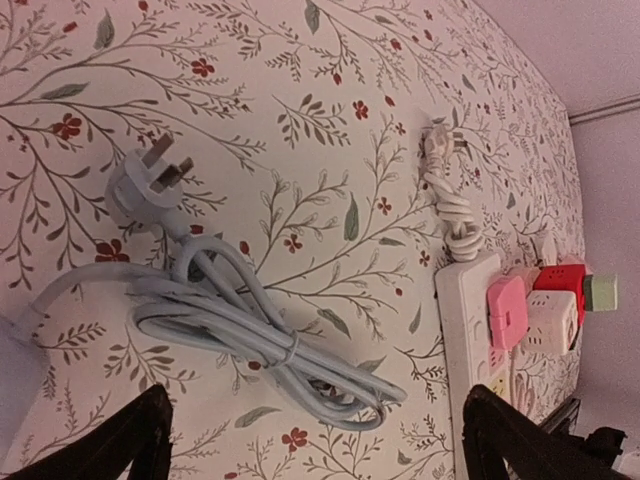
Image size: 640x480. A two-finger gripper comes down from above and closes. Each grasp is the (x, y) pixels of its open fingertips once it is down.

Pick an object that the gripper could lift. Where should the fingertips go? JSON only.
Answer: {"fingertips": [[230, 372], [281, 279]]}

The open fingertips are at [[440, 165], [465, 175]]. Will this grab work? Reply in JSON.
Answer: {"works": false, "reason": "finger_hits_object"}

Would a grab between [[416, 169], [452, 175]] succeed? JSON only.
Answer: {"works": true}

